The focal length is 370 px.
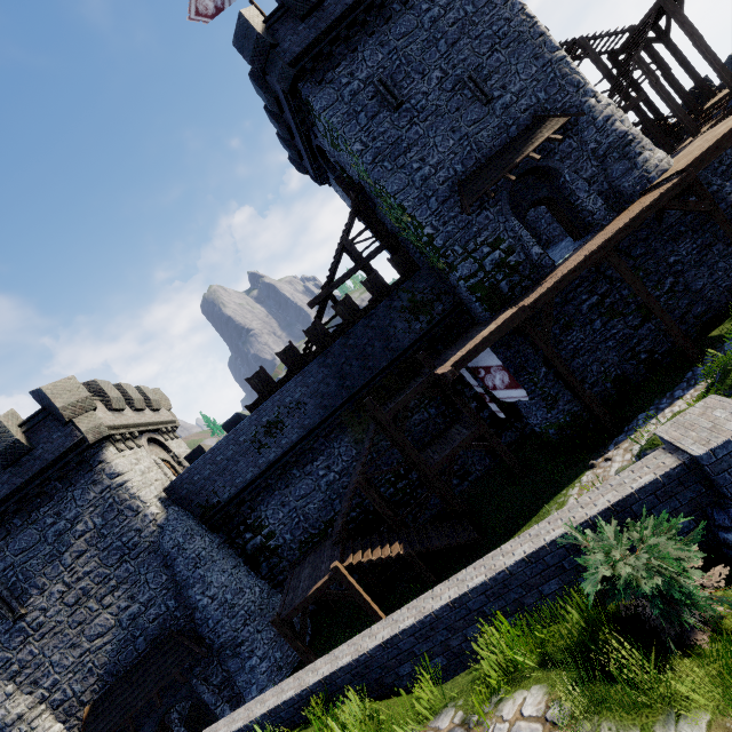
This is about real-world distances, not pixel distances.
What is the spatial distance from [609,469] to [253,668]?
1676cm

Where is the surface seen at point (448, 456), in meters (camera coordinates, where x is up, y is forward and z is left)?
(-3.91, 15.76, -3.57)

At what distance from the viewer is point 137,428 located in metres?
20.4

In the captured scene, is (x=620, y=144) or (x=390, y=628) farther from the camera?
(x=620, y=144)

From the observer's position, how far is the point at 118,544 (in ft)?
54.0

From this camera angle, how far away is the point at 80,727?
1545 centimetres

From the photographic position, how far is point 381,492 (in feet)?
57.6

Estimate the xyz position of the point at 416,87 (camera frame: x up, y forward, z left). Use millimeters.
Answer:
(12448, 16359, -2275)

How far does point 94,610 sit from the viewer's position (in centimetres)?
1602

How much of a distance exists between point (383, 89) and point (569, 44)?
1248 cm

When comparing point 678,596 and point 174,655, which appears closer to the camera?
point 678,596

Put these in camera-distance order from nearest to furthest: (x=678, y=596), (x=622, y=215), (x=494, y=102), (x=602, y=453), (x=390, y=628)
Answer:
(x=678, y=596), (x=390, y=628), (x=602, y=453), (x=622, y=215), (x=494, y=102)

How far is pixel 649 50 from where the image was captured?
20016 millimetres

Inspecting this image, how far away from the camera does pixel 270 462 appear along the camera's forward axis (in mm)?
18516

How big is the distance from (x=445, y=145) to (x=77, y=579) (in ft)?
82.7

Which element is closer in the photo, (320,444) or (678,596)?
(678,596)

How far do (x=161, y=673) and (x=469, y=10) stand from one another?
104ft

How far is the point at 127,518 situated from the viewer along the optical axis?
16.6 meters

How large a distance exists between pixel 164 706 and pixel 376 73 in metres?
29.5

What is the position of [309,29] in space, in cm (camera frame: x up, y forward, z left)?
(1465, 1592, 246)

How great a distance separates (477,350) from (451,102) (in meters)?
11.5

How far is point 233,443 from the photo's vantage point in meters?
18.5

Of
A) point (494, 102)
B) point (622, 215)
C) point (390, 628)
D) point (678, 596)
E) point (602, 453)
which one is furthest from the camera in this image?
point (494, 102)
